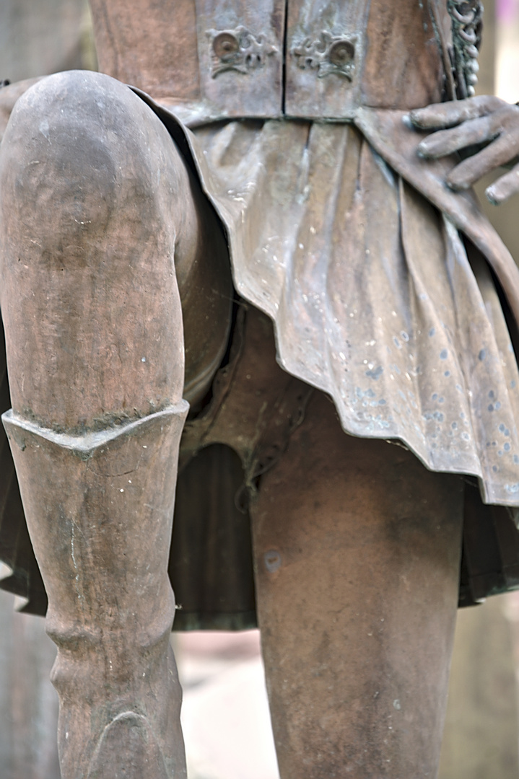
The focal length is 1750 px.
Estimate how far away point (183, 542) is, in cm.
216.7
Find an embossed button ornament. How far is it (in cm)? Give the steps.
Position in the image: (237, 50)
Edges: (211, 50), (276, 50)
Apparent span = 276 - 211 = 65 px
Actual span ~ 6.8 cm
Distance = focal length * actual span / apparent span = 1750 * 6.8 / 65 = 183.1 cm
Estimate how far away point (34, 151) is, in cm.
150.1
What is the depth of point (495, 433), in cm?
175.3
